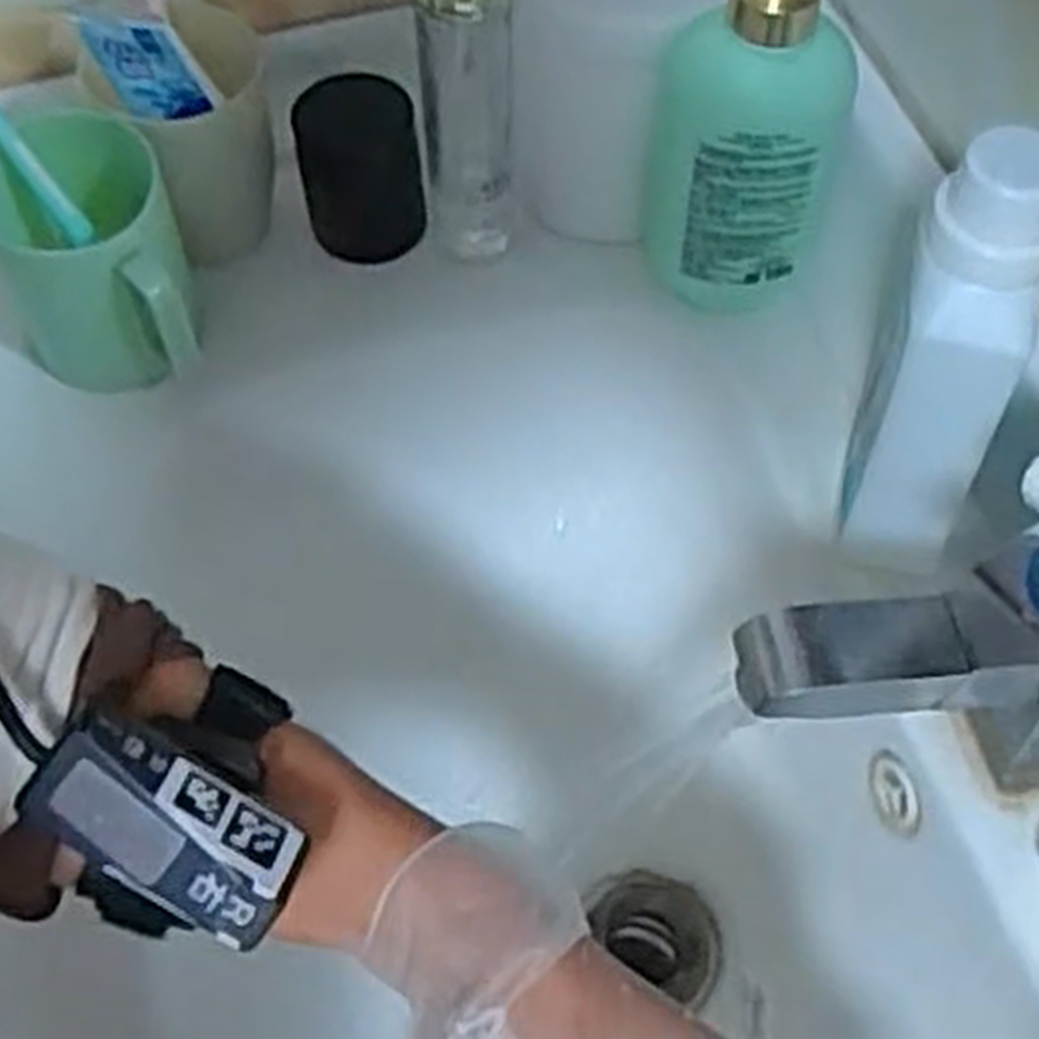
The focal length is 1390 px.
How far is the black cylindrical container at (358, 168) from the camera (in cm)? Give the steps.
Endpoints: (346, 73), (373, 265)
Actual span ~ 9.4 cm
Span in the image = sqrt((373 - 346)**2 + (265 - 73)**2) = 194 px
Depth = focal length * actual span / span in the image = 1390 * 9.4 / 194 = 67.4 cm
